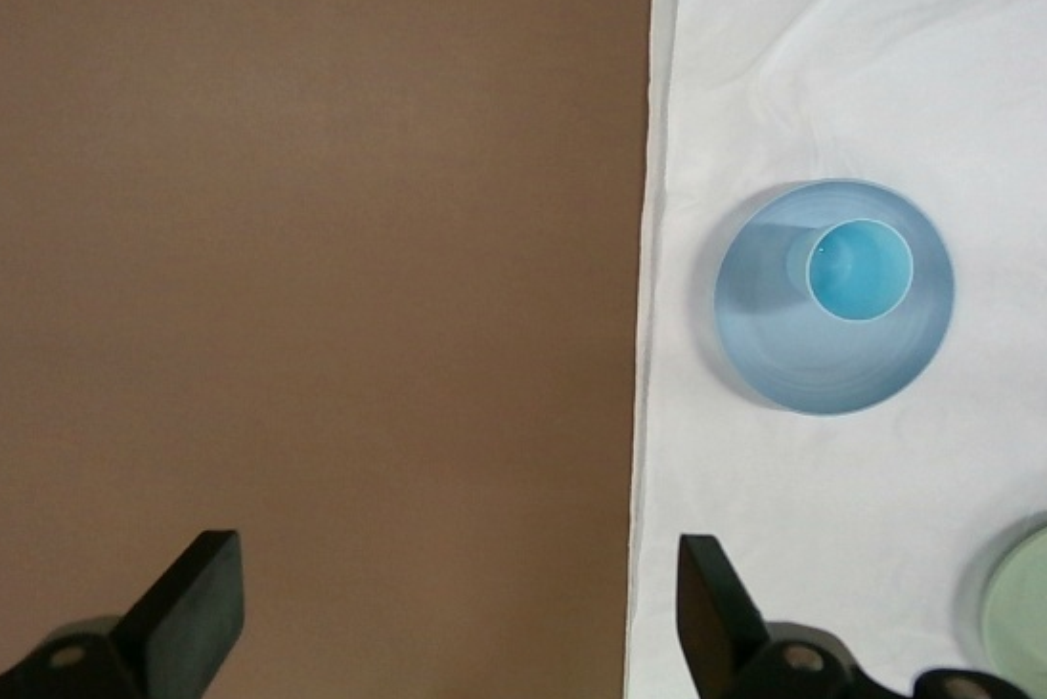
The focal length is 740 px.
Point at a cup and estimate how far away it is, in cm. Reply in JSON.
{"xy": [850, 265], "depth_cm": 60.8}
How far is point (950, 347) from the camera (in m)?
0.628
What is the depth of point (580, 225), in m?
0.629
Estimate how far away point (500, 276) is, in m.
0.639
